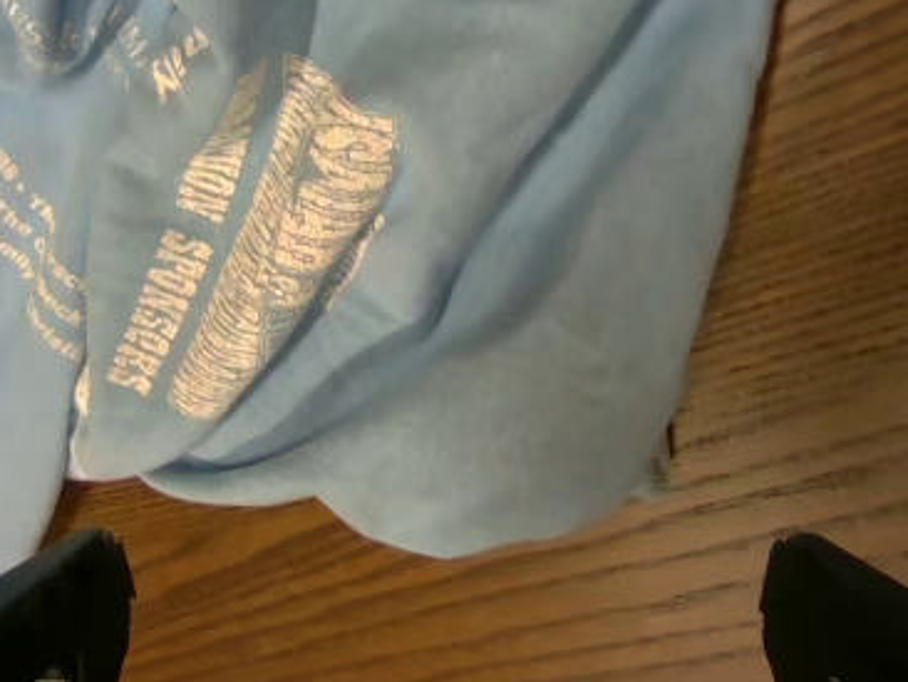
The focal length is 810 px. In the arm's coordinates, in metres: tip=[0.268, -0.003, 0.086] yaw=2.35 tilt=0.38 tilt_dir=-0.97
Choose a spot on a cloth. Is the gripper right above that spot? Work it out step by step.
Cloth: at (199, 145)
Where the gripper would land: (587, 325)
Error right in the image ~ -0.091 m
Error up in the image ~ 0.031 m
Image right, in the arm's axes = (cos(yaw), sin(yaw)) = (cos(2.35), sin(2.35)) = (-0.703, 0.711)
Image up, in the arm's axes = (-sin(yaw), cos(yaw)) = (-0.711, -0.703)
Move = error right * image right + error up * image up = -0.091 * (-0.703, 0.711) + 0.031 * (-0.711, -0.703) = (0.042, -0.086) m
Target = tip + move = (0.268, -0.003) + (0.042, -0.086) = (0.310, -0.089) m
Length of the move = sqrt(0.042**2 + (-0.086)**2) = 0.096 m
Lined up (within 0.02 m)? 0.096 >= 0.02, so no
